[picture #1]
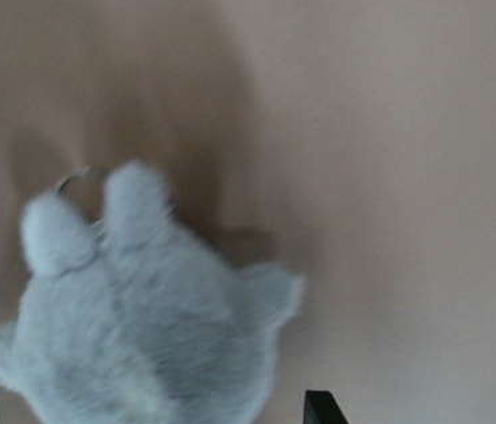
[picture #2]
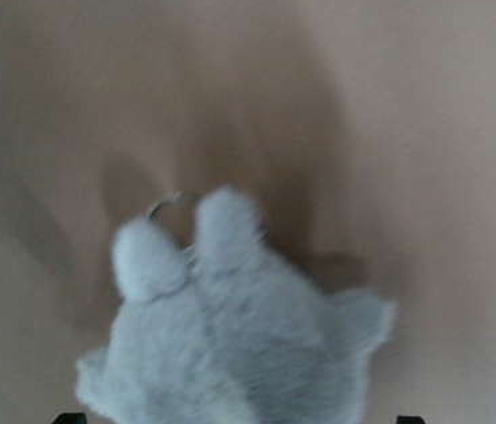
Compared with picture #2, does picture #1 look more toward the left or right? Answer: right
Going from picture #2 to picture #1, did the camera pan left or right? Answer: right
